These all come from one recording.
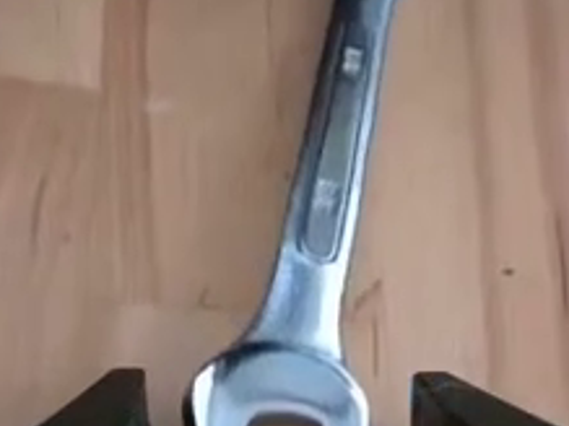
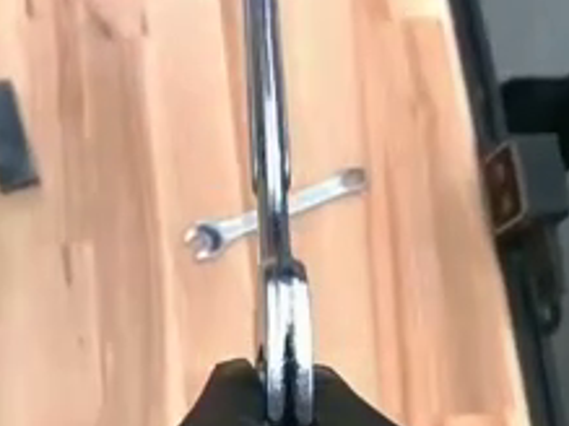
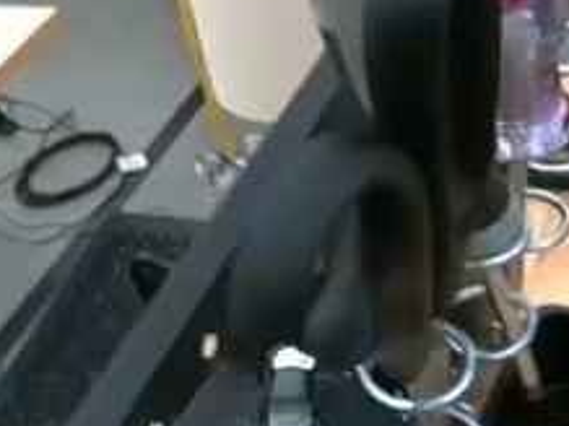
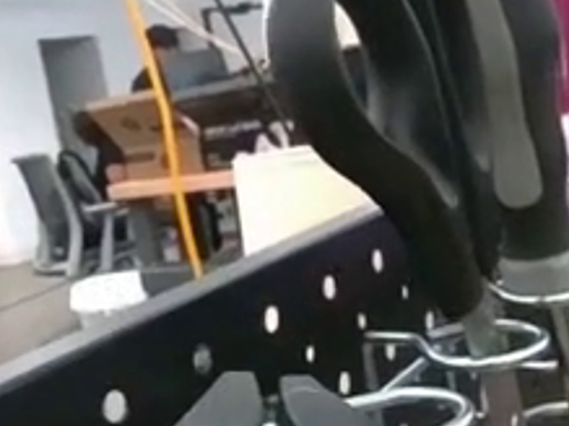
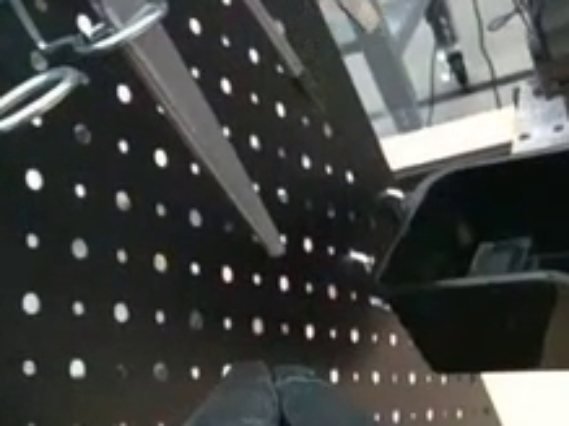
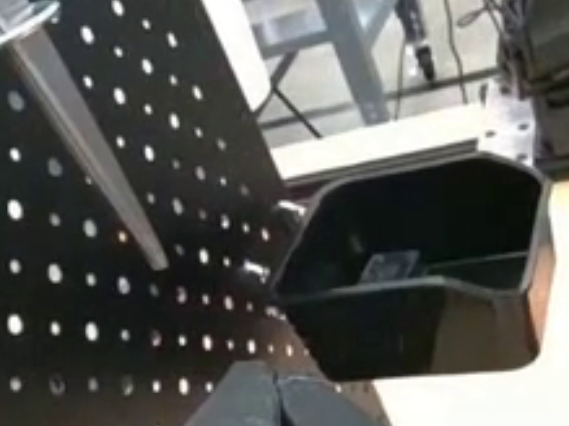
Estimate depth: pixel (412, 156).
Roughly 898 millimeters from the viewpoint.

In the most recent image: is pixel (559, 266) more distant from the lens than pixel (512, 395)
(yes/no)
Yes

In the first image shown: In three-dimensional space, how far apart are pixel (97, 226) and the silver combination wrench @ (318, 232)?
roughly 32 millimeters

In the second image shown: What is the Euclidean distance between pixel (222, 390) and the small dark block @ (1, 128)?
Roughly 435 millimeters.

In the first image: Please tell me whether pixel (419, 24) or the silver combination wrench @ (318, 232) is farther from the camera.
Pixel (419, 24) lies farther out.

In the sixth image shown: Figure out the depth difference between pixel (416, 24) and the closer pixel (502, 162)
2868 millimeters farther.

